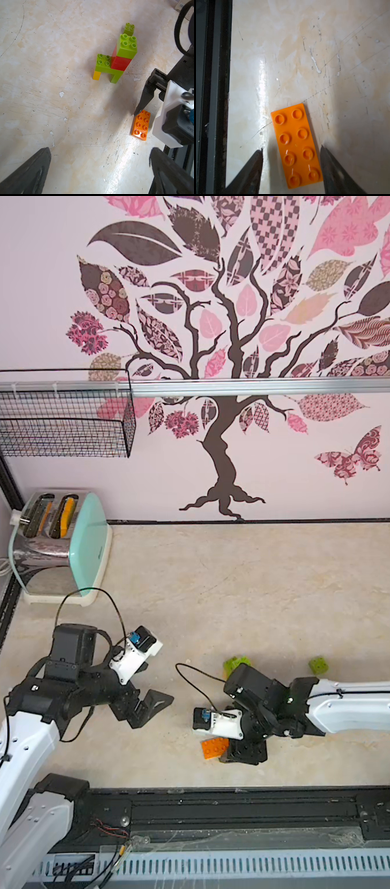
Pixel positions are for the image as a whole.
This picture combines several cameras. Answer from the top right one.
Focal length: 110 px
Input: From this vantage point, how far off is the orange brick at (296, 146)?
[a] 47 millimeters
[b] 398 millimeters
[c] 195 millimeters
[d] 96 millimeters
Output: d
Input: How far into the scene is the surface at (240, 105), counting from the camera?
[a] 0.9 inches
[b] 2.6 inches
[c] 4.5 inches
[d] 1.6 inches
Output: c
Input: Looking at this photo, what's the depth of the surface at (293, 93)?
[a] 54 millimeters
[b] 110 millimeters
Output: b
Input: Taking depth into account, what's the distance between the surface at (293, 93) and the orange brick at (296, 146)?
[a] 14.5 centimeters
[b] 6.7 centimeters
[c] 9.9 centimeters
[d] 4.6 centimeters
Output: d
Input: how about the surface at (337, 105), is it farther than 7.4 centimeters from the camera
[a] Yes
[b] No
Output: a
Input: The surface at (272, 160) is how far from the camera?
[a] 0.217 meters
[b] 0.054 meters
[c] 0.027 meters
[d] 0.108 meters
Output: d
